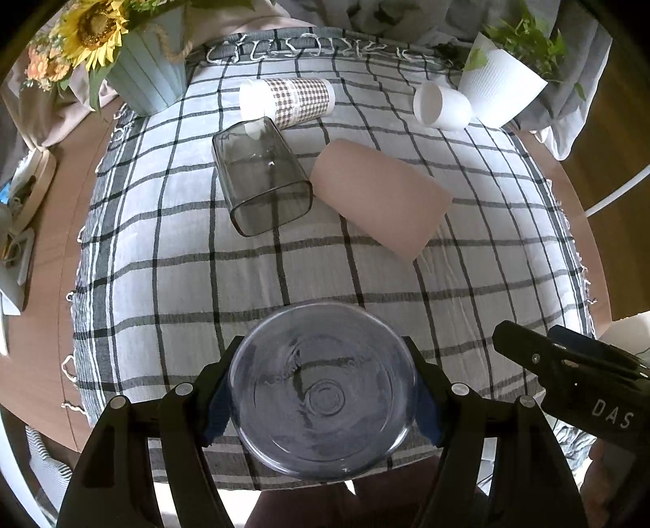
1. So which is further, the spot at pixel 166,242 or the spot at pixel 503,138?
My answer is the spot at pixel 503,138.
2. How far from the camera would you say the spot at pixel 371,265 is, in cm?
It's about 21.3 centimetres away.
3. What is the Euclidean distance between the spot at pixel 371,265 and the spot at pixel 166,242, in cm?
About 19.1 centimetres.
4. Which is nearest the camera out of the spot at pixel 144,356 and the spot at pixel 199,186?
The spot at pixel 144,356.
5. distance camera the spot at pixel 349,223
In cm, please.
Close to 22.2 centimetres.
6. Could you estimate how far the spot at pixel 153,375 is from the camera, in cm?
It's 16.7 centimetres away.
